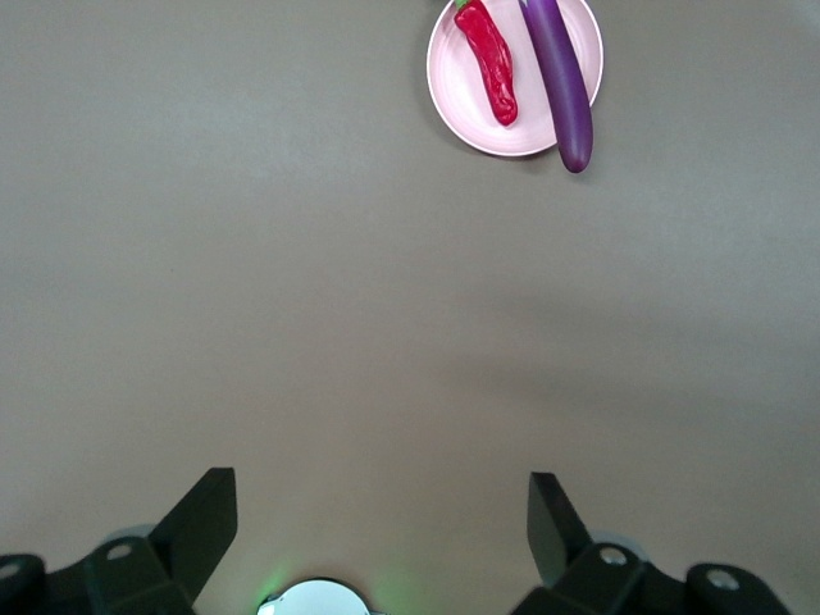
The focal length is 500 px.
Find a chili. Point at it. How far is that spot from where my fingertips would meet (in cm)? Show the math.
Where the fingertips would meet: pixel (382, 500), depth ≈ 16.4 cm
Chili: pixel (487, 64), depth ≈ 54.9 cm
Forward = object depth - fingertip depth = 54.9 - 16.4 = 38.5 cm
Right of the fingertips ≈ 9.2 cm
Down from the fingertips ≈ -33.8 cm
Straight-line distance = √(forward² + right² + down²) = √(38.5² + 9.2² + (-33.8)²) = 52.1 cm
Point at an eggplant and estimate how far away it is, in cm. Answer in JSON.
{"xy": [561, 78], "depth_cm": 52.1}
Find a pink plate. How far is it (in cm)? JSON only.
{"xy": [481, 128], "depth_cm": 58.8}
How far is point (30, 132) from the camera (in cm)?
60.6
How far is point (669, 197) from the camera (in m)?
0.608
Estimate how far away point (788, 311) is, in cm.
63.0
